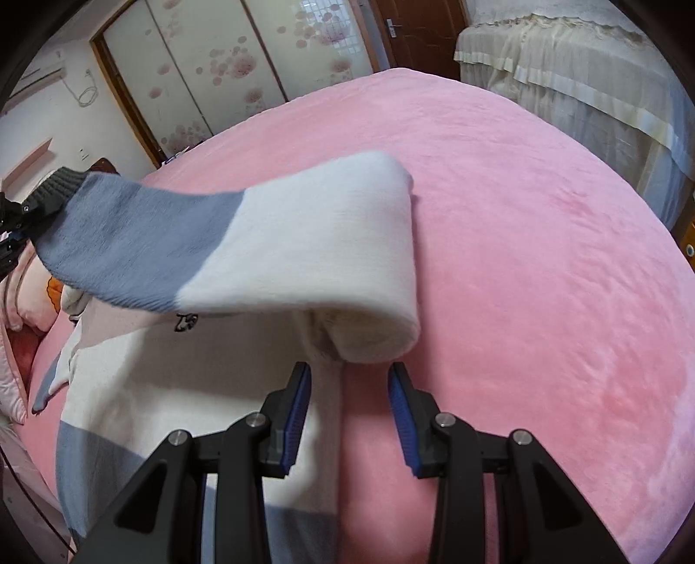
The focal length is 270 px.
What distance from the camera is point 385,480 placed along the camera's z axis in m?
0.108

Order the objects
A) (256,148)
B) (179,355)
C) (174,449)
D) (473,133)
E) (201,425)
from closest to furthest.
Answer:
(174,449) → (201,425) → (179,355) → (473,133) → (256,148)

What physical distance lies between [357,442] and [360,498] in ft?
0.102

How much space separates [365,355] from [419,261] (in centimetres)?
8.6

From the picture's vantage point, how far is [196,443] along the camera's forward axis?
0.212ft

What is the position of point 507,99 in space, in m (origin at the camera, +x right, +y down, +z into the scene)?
(0.325, -0.415, 0.355)

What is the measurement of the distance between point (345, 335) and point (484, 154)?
25.9 centimetres

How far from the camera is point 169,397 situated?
0.162 meters

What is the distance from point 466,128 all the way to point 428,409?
366 millimetres

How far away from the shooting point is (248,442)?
0.212ft

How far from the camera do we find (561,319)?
118 millimetres

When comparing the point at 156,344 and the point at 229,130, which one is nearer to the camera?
the point at 156,344

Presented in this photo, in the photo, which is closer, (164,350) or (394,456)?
(394,456)

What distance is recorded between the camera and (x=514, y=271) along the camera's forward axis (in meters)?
0.146

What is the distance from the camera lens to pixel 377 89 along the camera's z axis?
60.3cm

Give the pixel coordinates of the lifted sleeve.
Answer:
(217,234)

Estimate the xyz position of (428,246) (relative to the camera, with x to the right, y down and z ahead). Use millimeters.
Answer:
(56, -38, 179)

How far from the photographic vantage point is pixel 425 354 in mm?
140
